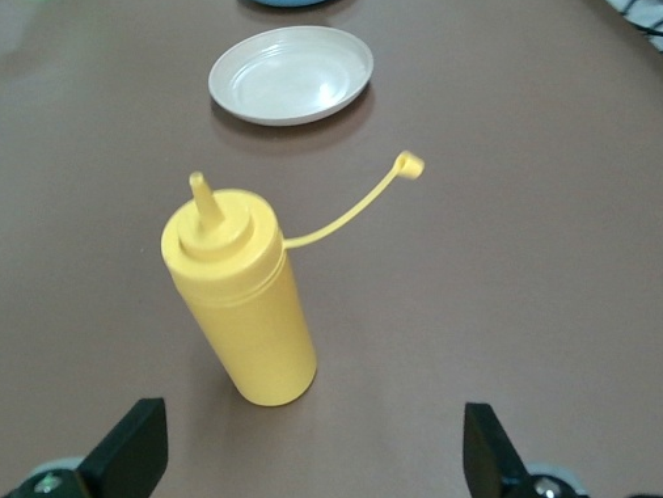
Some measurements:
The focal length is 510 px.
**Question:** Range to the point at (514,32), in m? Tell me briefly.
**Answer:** The point at (514,32) sits 0.650 meters from the camera.

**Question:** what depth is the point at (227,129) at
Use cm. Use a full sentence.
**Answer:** The estimated depth of the point at (227,129) from the camera is 58.1 centimeters.

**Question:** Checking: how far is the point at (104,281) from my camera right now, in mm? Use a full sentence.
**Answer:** The point at (104,281) lies at roughly 464 millimeters from the camera.

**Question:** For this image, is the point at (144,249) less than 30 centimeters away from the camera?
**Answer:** no

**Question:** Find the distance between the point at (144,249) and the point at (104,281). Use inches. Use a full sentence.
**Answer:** The vector from the point at (144,249) to the point at (104,281) has a length of 1.8 inches.

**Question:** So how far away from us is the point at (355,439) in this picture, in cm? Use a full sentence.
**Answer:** The distance between the lens and the point at (355,439) is 35.2 centimeters.

